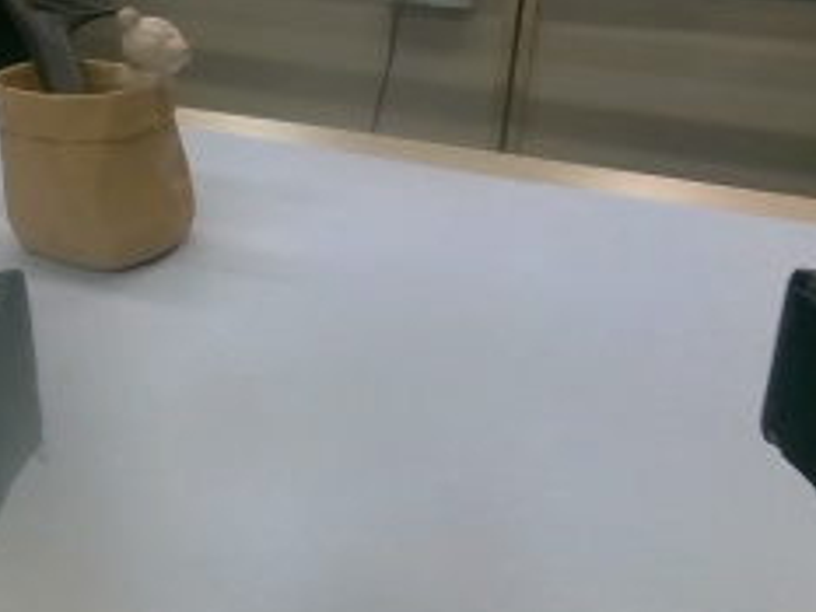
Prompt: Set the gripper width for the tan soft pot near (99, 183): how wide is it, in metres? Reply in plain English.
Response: A gripper closing on the tan soft pot near (99, 183) needs an opening of about 0.075 m.

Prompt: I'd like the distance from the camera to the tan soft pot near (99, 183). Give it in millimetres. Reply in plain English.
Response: The depth of the tan soft pot near (99, 183) is 313 mm.

